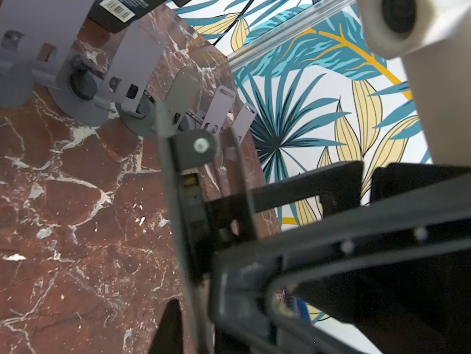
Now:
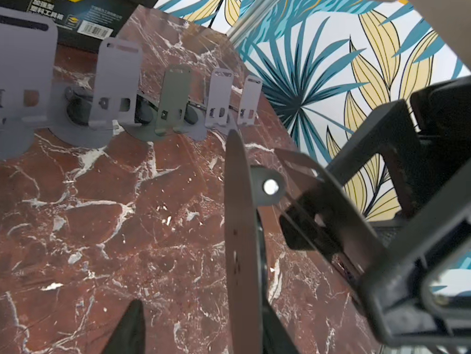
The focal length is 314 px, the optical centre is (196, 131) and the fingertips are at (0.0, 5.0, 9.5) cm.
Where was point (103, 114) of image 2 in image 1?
[109, 94]
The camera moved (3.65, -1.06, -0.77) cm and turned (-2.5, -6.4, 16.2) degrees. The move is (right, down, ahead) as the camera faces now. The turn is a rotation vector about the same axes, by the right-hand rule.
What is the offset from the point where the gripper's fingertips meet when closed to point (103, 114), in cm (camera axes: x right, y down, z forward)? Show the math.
Match in image 1: (109, 94)
Lens distortion: small
Corrected for the turn = (109, 94) rotated by (2.5, 6.4, -16.2) degrees = (137, 102)
Parallax in x = 137 - 103 = 34 px
Pixels from centre = 137 - 196 = -59 px
Depth = (focal length * move right - pixels from centre * move ahead) / parallax = (314 * 3.65 - (-59) * (-0.77)) / 34 = (1146.1 - 45.43) / 34 = 1100.67 / 34 = 32.4 cm
Right of the camera ≈ -9.7 cm
Down from the camera ≈ -1.6 cm
Offset = (right, down, depth) - fingertips = (-9.7, -1.6, 32.4) - (0.0, 5.0, 9.5) = (-9.7, -6.6, 22.9) cm
Between the fingers? no
